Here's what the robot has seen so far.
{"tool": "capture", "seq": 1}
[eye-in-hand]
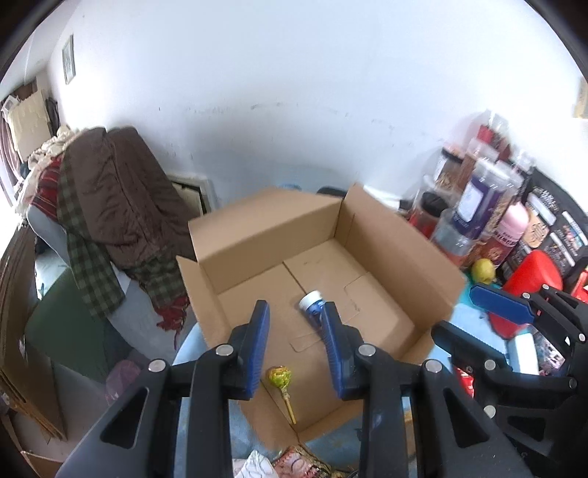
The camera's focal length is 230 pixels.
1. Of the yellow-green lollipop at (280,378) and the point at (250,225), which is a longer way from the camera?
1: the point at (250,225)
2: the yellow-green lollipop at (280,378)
1: the point at (250,225)
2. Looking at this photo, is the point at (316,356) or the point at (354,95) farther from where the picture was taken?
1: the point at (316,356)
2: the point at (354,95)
2: the point at (354,95)
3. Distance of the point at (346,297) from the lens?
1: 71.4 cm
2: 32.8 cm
2: 32.8 cm
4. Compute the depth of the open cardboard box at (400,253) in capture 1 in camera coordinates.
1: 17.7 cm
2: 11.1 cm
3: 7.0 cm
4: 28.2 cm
4: 28.2 cm
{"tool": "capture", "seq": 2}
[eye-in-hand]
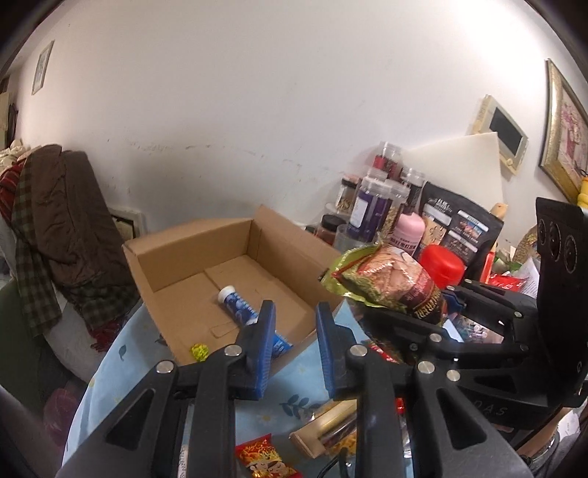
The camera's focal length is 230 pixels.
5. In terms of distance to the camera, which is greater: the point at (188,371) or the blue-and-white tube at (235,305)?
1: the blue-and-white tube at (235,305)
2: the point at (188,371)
1: the blue-and-white tube at (235,305)
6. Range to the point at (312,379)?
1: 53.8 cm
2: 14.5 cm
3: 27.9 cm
3: 27.9 cm
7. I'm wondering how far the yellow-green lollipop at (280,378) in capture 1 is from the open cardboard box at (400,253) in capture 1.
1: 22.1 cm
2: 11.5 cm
1: 22.1 cm
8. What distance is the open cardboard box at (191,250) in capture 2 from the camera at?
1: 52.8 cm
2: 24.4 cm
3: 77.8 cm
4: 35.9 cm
4: 35.9 cm
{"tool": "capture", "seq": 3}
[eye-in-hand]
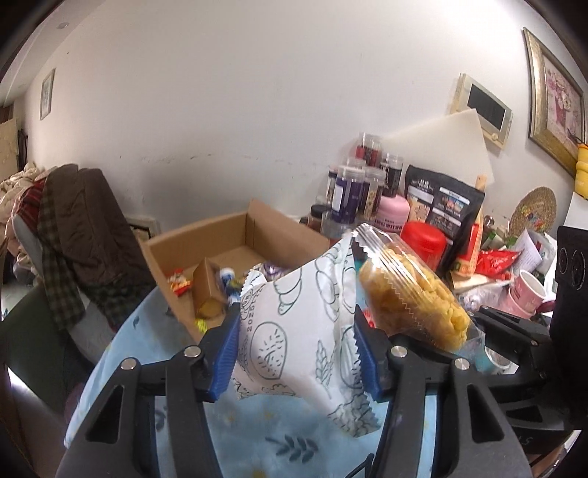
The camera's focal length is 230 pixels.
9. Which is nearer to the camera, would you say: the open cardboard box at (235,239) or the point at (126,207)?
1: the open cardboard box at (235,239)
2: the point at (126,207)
1: the open cardboard box at (235,239)
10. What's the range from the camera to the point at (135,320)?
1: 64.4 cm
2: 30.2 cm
2: 30.2 cm
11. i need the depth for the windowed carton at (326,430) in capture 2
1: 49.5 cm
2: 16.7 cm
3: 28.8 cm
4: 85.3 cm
2: 16.7 cm
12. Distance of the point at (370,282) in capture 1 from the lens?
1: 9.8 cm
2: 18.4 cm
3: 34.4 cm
3: 34.4 cm
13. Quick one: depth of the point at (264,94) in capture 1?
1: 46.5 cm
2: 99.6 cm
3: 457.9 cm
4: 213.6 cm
1: 46.5 cm
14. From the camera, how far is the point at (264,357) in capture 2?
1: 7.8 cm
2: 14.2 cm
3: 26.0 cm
1: 7.8 cm
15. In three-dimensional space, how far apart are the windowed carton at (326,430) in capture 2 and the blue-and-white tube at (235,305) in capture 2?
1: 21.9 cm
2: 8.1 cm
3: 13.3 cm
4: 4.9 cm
1: 21.9 cm
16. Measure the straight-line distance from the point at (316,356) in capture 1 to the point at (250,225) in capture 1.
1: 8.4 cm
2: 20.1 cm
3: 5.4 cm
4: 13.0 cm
2: 20.1 cm
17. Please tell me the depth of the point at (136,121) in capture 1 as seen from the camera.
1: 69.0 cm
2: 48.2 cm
1: 69.0 cm
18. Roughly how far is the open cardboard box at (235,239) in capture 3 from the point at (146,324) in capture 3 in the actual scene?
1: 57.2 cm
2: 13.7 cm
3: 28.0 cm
3: 28.0 cm
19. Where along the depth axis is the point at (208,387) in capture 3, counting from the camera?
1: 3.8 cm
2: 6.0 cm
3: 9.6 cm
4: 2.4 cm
2: 6.0 cm
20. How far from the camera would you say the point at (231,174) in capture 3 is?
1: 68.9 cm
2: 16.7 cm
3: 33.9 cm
1: 68.9 cm
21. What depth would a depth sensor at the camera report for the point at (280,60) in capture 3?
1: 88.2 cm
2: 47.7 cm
2: 47.7 cm
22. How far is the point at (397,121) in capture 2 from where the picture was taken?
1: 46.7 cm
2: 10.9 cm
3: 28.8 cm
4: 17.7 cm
1: 46.7 cm
